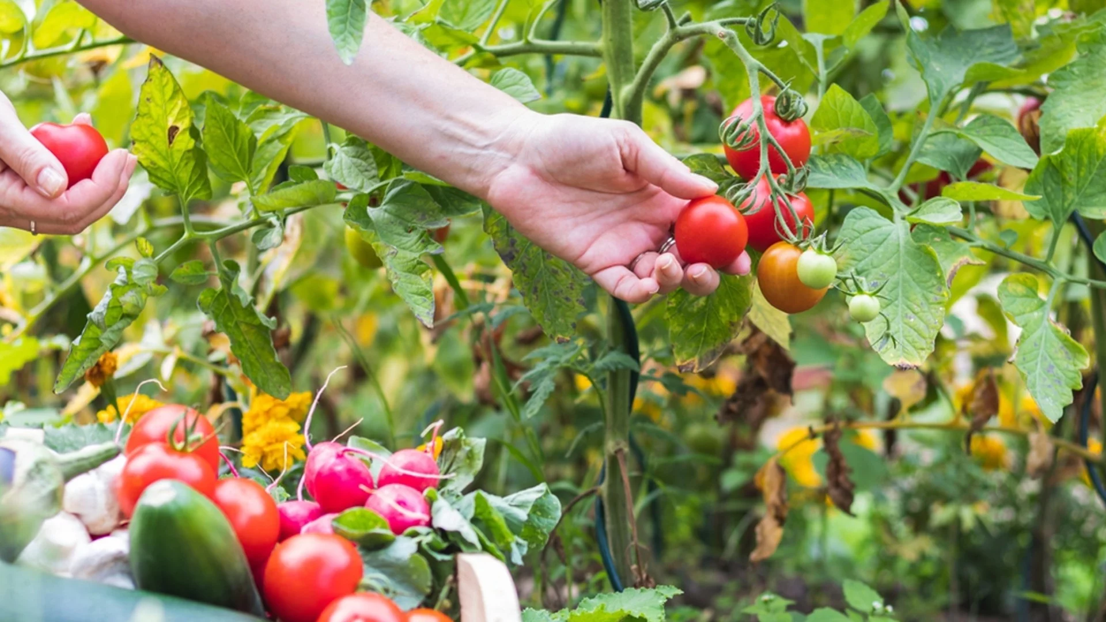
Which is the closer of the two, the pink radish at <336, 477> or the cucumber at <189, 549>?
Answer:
The nearer one is the cucumber.
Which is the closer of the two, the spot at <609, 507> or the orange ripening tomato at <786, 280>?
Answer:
The nearer one is the orange ripening tomato at <786, 280>.
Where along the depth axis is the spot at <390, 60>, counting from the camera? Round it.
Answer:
Its depth is about 95 cm.
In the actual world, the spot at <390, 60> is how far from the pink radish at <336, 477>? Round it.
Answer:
Somewhere around 34 cm.
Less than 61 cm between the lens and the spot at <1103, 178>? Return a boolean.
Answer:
false
